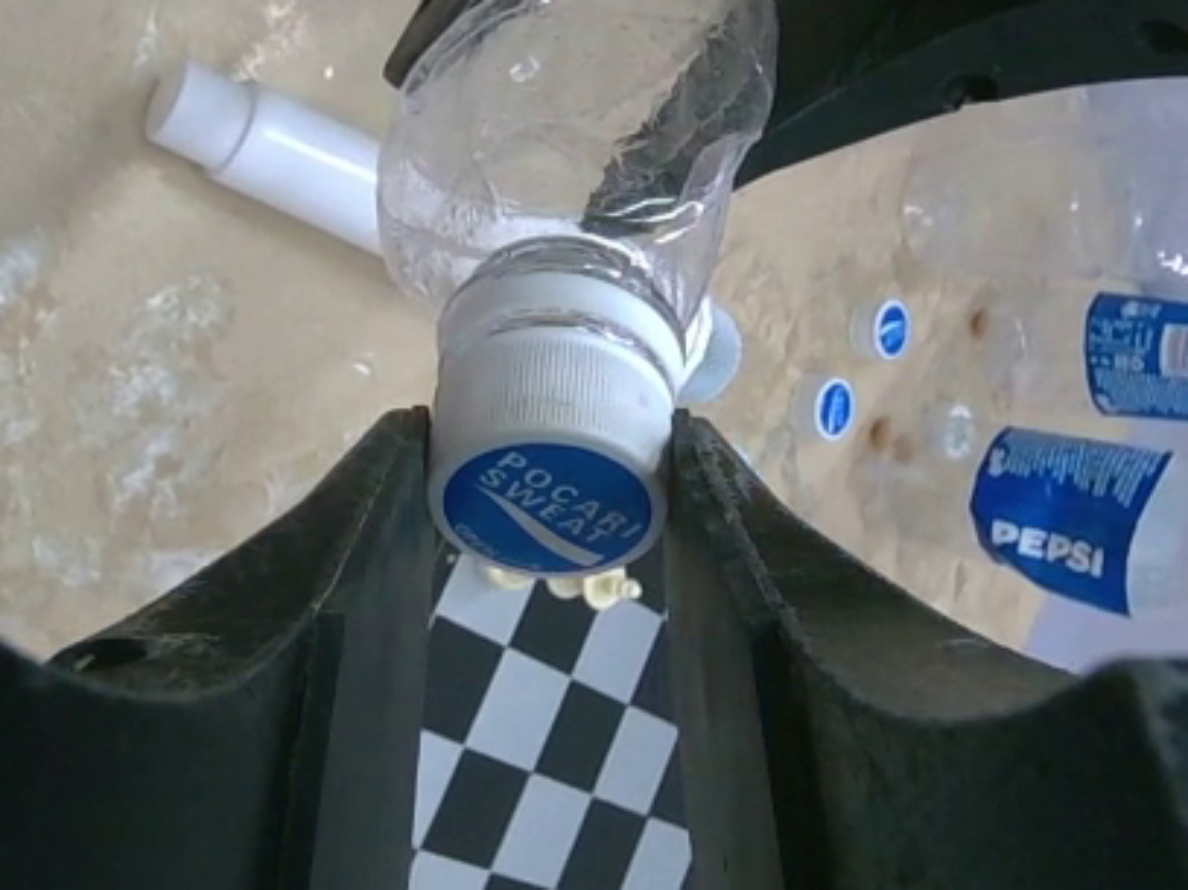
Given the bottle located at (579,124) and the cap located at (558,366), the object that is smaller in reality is the cap.
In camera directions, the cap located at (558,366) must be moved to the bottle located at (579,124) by 0.3cm right, 3.1cm up and 2.4cm forward.
